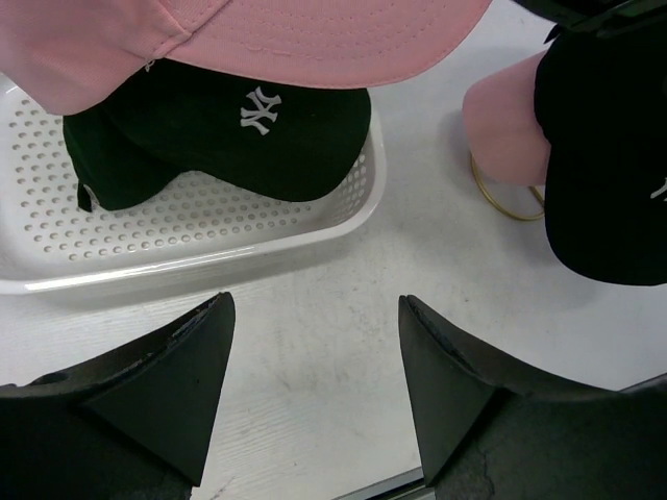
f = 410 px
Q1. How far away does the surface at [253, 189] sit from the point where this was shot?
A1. 376 millimeters

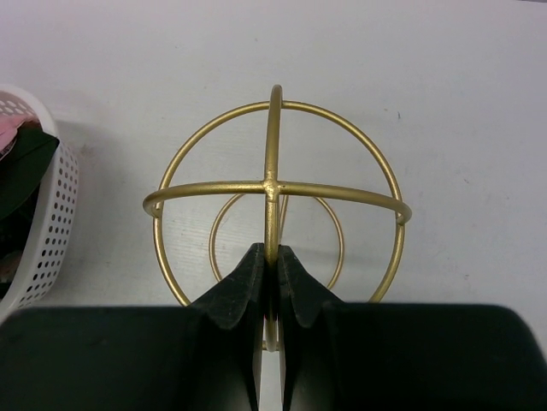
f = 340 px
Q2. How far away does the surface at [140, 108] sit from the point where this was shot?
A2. 401 millimeters

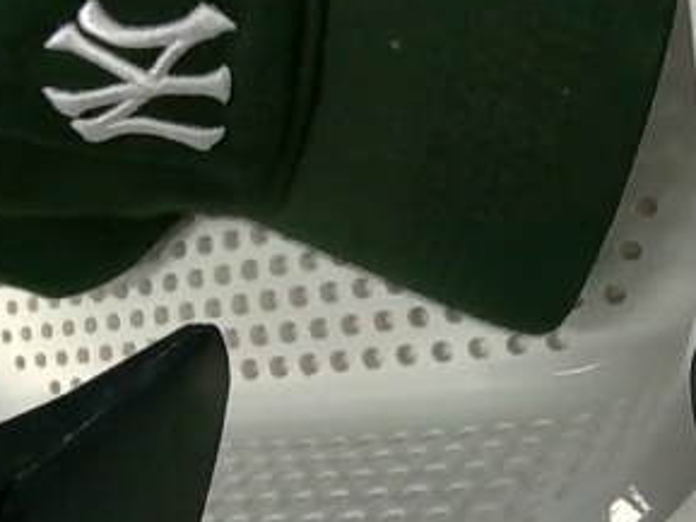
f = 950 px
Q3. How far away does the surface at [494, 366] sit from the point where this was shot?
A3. 264 millimeters

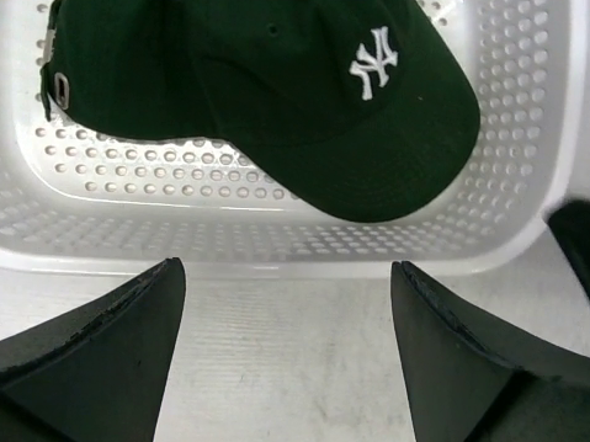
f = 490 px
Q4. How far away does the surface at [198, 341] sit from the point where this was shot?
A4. 329 millimeters

